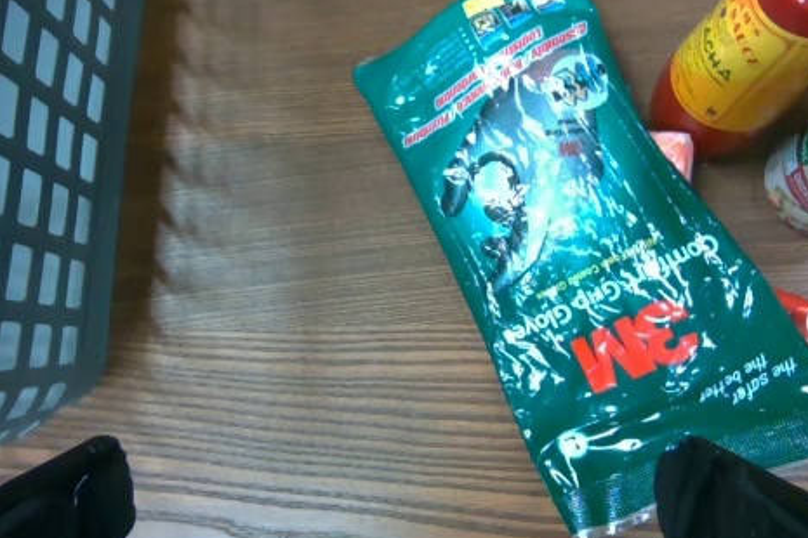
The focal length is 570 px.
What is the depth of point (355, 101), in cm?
35.9
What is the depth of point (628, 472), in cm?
27.5
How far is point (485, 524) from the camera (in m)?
0.31
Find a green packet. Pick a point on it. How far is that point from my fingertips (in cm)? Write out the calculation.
Where the fingertips would meet: at (397, 466), depth ~ 9.5 cm
Green packet: at (650, 351), depth ~ 27.2 cm
Forward = object depth - fingertip depth = 27.2 - 9.5 = 17.7 cm
Right of the fingertips ~ 12.0 cm
Down from the fingertips ~ 0.7 cm
Straight-line distance = sqrt(forward**2 + right**2 + down**2) = sqrt(17.7**2 + 12.0**2 + 0.7**2) = 21.4 cm
